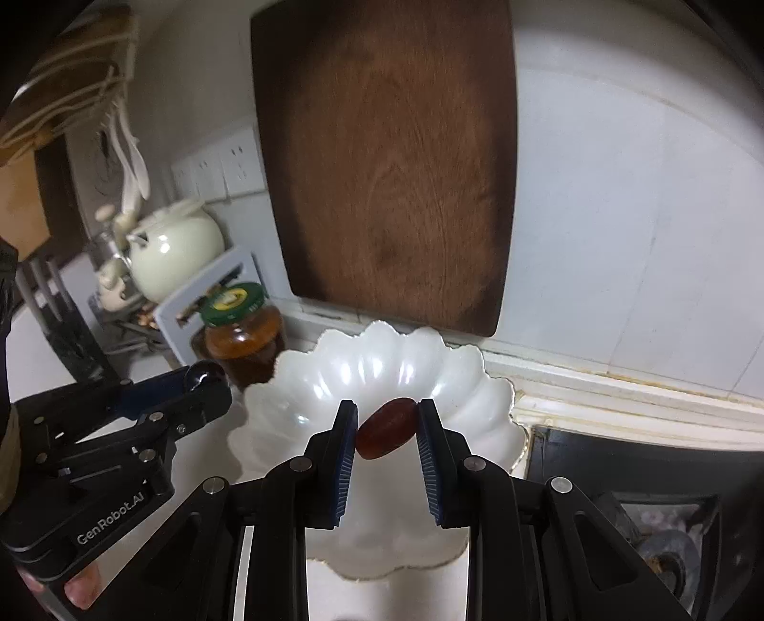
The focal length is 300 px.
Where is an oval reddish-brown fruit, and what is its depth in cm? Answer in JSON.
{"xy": [386, 428], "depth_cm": 11.4}
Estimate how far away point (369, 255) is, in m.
0.299
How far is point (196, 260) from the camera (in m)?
0.333
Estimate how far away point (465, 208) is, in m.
0.227
